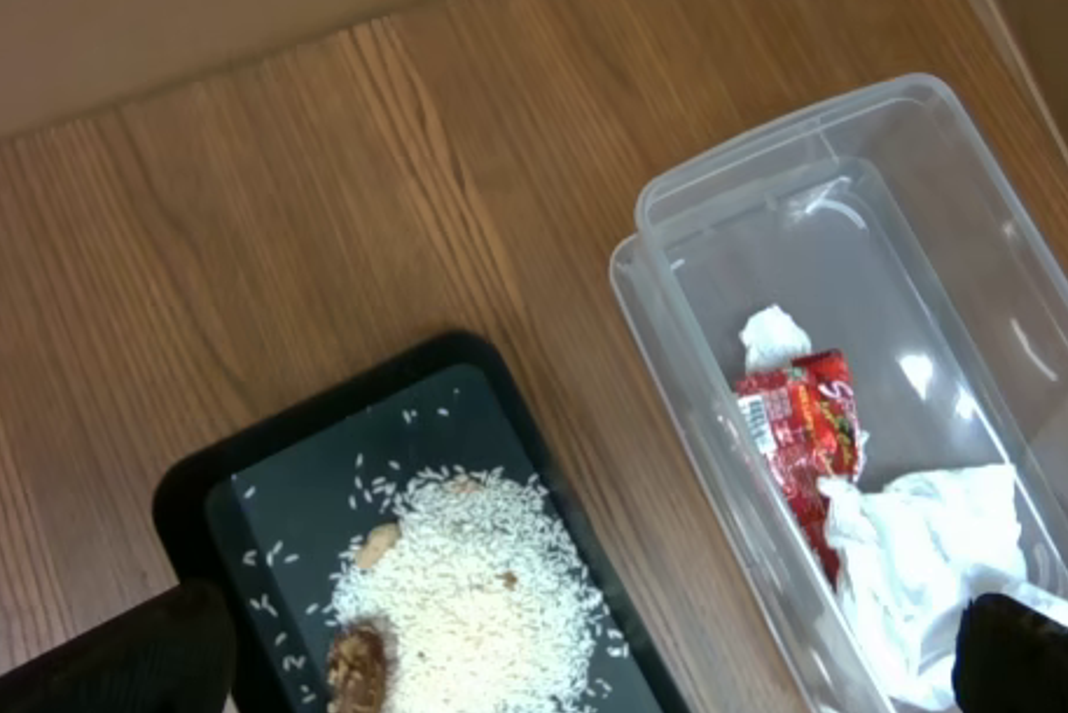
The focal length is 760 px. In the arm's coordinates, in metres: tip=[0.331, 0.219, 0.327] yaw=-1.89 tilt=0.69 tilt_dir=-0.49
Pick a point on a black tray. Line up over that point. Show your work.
Black tray: pixel (260, 492)
Going straight down, the gripper lands at: (506, 549)
Offset right in the picture ≈ -0.131 m
Offset up in the picture ≈ 0.028 m
Picture right, in the arm's axes = (cos(yaw), sin(yaw)) = (cos(-1.89), sin(-1.89)) = (-0.314, -0.949)
Picture up, in the arm's axes = (-sin(yaw), cos(yaw)) = (0.949, -0.314)
Move = offset right * picture right + offset up * picture up = -0.131 * (-0.314, -0.949) + 0.028 * (0.949, -0.314) = (0.068, 0.116) m
Target = tip + move = (0.331, 0.219) + (0.068, 0.116) = (0.399, 0.335) m
Distance to move = sqrt(0.068^2 + 0.116^2) = 0.134 m
Lined up to begin with (within 0.02 m)? 0.134 >= 0.02, so no
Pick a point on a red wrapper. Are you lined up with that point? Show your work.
Red wrapper: pixel (795, 400)
Going straight down, the gripper lands at: (506, 549)
Offset right in the picture ≈ 0.150 m
Offset up in the picture ≈ 0.080 m
Picture right, in the arm's axes = (cos(yaw), sin(yaw)) = (cos(-1.89), sin(-1.89)) = (-0.314, -0.949)
Picture up, in the arm's axes = (-sin(yaw), cos(yaw)) = (0.949, -0.314)
Move = offset right * picture right + offset up * picture up = 0.150 * (-0.314, -0.949) + 0.080 * (0.949, -0.314) = (0.029, -0.167) m
Target = tip + move = (0.331, 0.219) + (0.029, -0.167) = (0.360, 0.052) m
Distance to move = sqrt(0.029^2 + (-0.167)^2) = 0.169 m
Lined up (within 0.02 m)? 0.169 >= 0.02, so no
